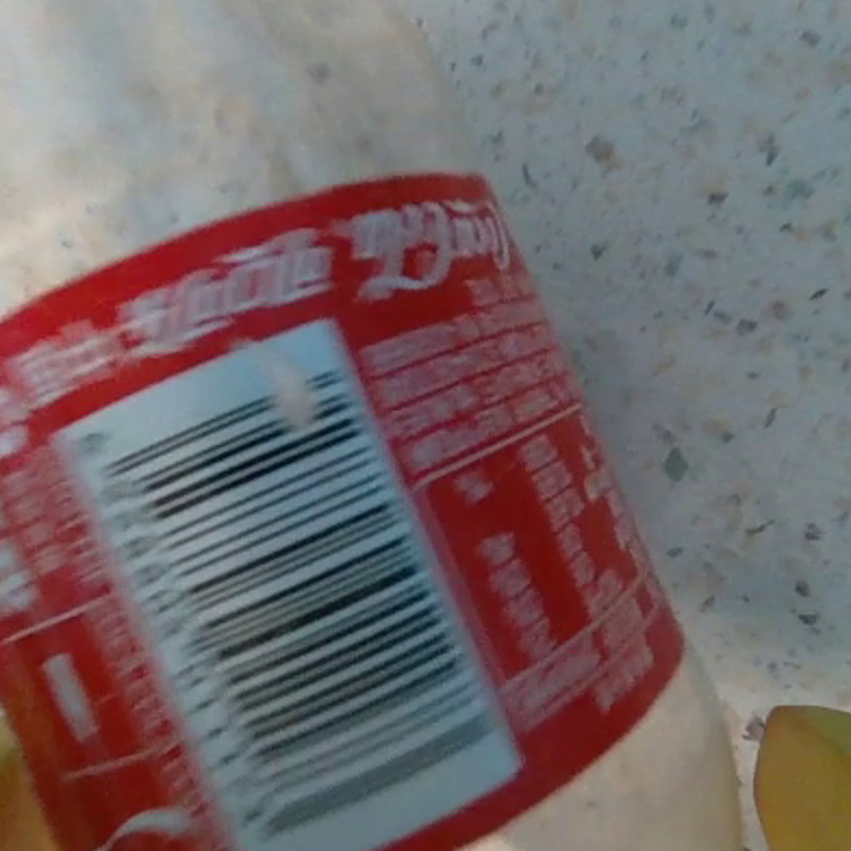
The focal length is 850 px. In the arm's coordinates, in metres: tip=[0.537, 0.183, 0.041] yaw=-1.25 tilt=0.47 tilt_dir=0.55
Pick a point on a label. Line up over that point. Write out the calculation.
Label: pixel (311, 600)
Where the gripper would land: (417, 752)
Gap right in the image ≈ -0.003 m
Gap up in the image ≈ 0.024 m
Image right, in the arm's axes = (cos(yaw), sin(yaw)) = (cos(-1.25), sin(-1.25)) = (0.315, -0.949)
Image up, in the arm's axes = (-sin(yaw), cos(yaw)) = (0.949, 0.315)
Move = gap right · image right + gap up · image up = -0.003 · (0.315, -0.949) + 0.024 · (0.949, 0.315) = (0.022, 0.010) m
New position = tip + move = (0.537, 0.183) + (0.022, 0.010) = (0.559, 0.193) m
Distance to move = √(0.022² + 0.010²) = 0.024 m
Already lined up (within 0.02 m)? 0.024 ≥ 0.02, so no
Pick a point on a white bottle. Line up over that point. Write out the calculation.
White bottle: pixel (57, 90)
Where the gripper would land: (417, 752)
Gap right in the image ≈ -0.022 m
Gap up in the image ≈ 0.060 m
Image right, in the arm's axes = (cos(yaw), sin(yaw)) = (cos(-1.25), sin(-1.25)) = (0.315, -0.949)
Image up, in the arm's axes = (-sin(yaw), cos(yaw)) = (0.949, 0.315)
Move = gap right · image right + gap up · image up = -0.022 · (0.315, -0.949) + 0.060 · (0.949, 0.315) = (0.050, 0.040) m
New position = tip + move = (0.537, 0.183) + (0.050, 0.040) = (0.587, 0.223) m
Distance to move = √(0.050² + 0.040²) = 0.064 m
Already lined up (within 0.02 m)? 0.064 ≥ 0.02, so no
